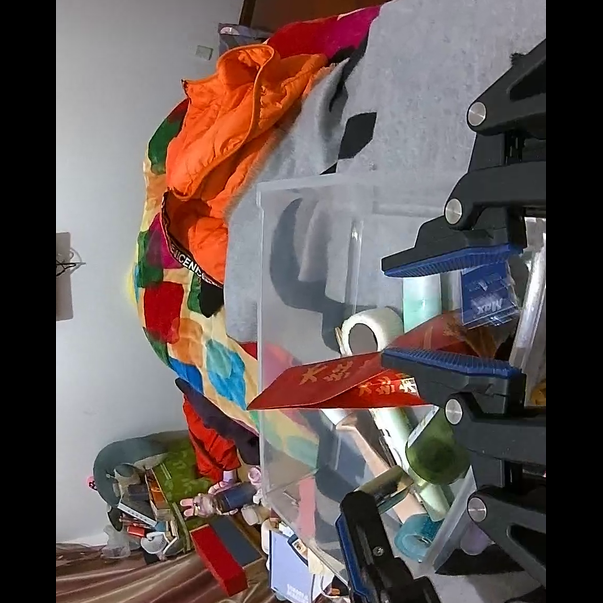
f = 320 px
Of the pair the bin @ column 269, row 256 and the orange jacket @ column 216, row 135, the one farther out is the orange jacket.
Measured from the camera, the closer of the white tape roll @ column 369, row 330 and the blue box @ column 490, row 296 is the blue box.
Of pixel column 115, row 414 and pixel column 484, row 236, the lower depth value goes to pixel column 484, row 236.
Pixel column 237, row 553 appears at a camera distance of 0.91 m.
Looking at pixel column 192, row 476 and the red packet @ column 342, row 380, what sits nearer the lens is the red packet @ column 342, row 380.
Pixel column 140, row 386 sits 1.61 m from the camera.
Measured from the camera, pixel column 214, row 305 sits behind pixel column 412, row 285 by 0.45 m.
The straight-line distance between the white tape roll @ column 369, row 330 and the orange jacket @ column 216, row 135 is 0.32 m.
